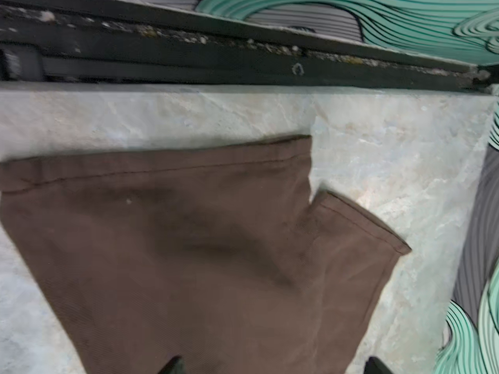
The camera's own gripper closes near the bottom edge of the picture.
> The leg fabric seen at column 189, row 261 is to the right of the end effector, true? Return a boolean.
false
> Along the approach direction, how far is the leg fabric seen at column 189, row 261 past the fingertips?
Roughly 10.3 centimetres ahead of the tips.
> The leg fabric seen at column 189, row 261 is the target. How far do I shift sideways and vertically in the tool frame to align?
You'd move 6.2 centimetres to the left and 2.9 centimetres down.
